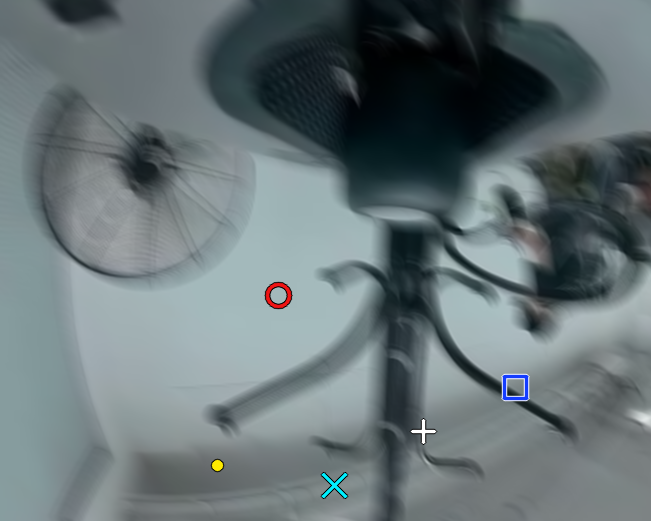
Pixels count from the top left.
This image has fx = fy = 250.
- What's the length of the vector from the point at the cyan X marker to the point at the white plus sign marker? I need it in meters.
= 1.0
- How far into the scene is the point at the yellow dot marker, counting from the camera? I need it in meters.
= 1.4
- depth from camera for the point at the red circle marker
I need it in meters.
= 1.5
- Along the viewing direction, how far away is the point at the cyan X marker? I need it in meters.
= 1.2
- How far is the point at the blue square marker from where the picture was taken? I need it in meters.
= 1.9
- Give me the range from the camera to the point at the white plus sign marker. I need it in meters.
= 1.7
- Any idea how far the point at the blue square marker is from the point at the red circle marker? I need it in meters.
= 2.6
